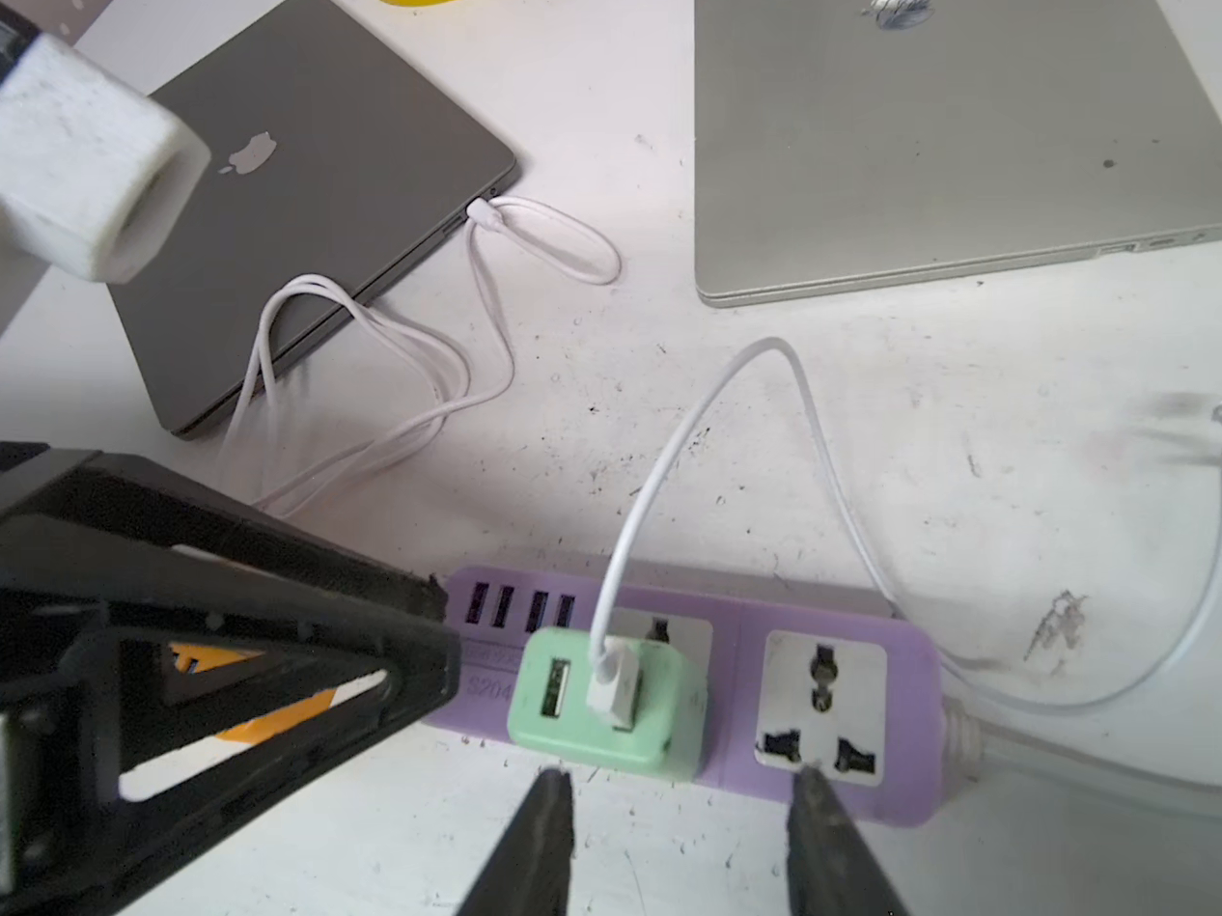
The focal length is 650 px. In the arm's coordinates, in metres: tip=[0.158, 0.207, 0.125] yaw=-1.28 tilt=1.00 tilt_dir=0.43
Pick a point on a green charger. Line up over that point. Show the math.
Green charger: pixel (555, 722)
Going straight down, the gripper lands at: (756, 816)
Offset right in the image ≈ -0.038 m
Offset up in the image ≈ 0.017 m
Image right, in the arm's axes = (cos(yaw), sin(yaw)) = (cos(-1.28), sin(-1.28)) = (0.287, -0.958)
Image up, in the arm's axes = (-sin(yaw), cos(yaw)) = (0.958, 0.287)
Move = offset right × image right + offset up × image up = -0.038 × (0.287, -0.958) + 0.017 × (0.958, 0.287) = (0.005, 0.041) m
Goal = tip + move = (0.158, 0.207) + (0.005, 0.041) = (0.163, 0.248) m
Length of the move = √(0.005² + 0.041²) = 0.041 m
Already lined up (within 0.02 m)? 0.041 ≥ 0.02, so no
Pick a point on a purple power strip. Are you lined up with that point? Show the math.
Purple power strip: pixel (523, 597)
Going straight down, the gripper lands at: (756, 816)
Offset right in the image ≈ -0.069 m
Offset up in the image ≈ 0.058 m
Image right, in the arm's axes = (cos(yaw), sin(yaw)) = (cos(-1.28), sin(-1.28)) = (0.287, -0.958)
Image up, in the arm's axes = (-sin(yaw), cos(yaw)) = (0.958, 0.287)
Move = offset right × image right + offset up × image up = -0.069 × (0.287, -0.958) + 0.058 × (0.958, 0.287) = (0.036, 0.083) m
Goal = tip + move = (0.158, 0.207) + (0.036, 0.083) = (0.194, 0.290) m
Length of the move = √(0.036² + 0.083²) = 0.090 m
Lined up (within 0.02 m)? 0.090 ≥ 0.02, so no
